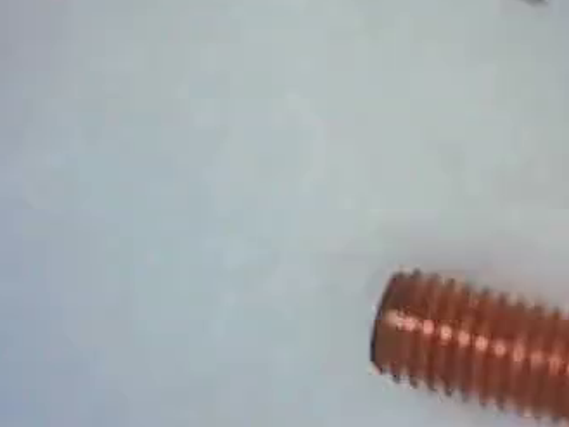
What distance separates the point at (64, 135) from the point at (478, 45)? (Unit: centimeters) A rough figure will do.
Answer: 9
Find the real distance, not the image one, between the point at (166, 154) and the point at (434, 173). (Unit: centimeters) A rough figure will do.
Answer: 6
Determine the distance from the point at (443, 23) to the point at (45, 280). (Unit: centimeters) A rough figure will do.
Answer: 10
